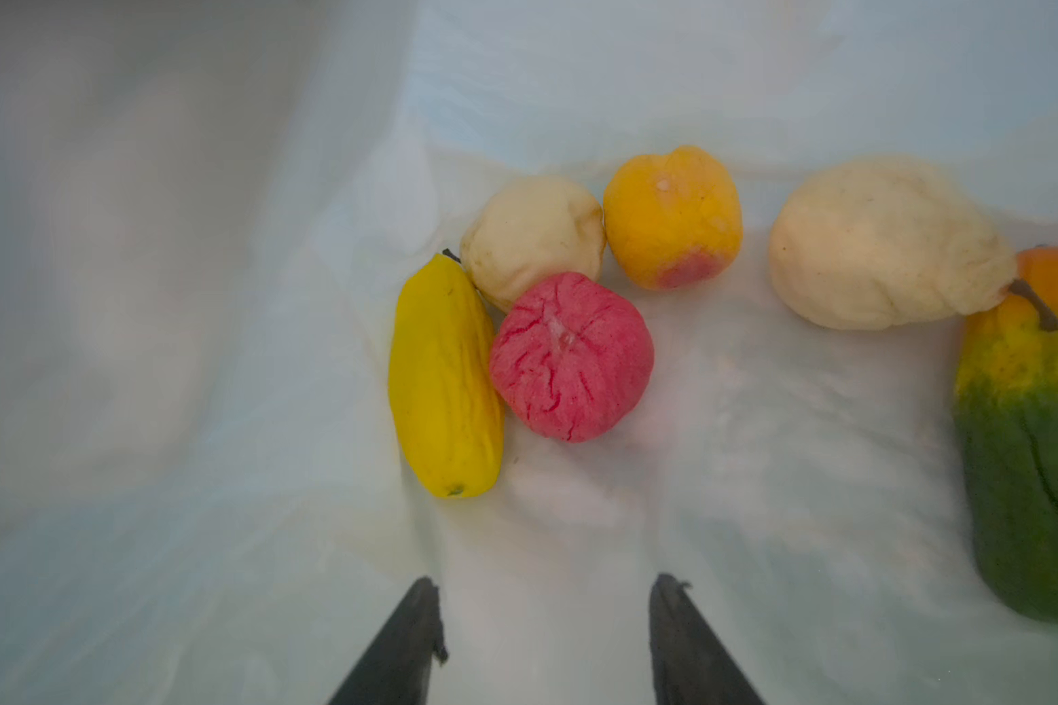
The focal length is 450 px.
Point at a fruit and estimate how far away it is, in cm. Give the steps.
Location: (670, 219)
Endpoints: (658, 155), (687, 284)
Size in the image = √((687 − 658)² + (284 − 155)²) = 132 px
Real size ≈ 5.9 cm
Depth = focal length × real size ÷ size in the image = 450 × 5.9 ÷ 132 = 20.1 cm
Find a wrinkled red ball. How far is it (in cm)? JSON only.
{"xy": [572, 356], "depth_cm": 18.0}
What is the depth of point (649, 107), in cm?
32.9
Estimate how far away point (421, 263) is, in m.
0.309
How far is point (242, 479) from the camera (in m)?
0.260
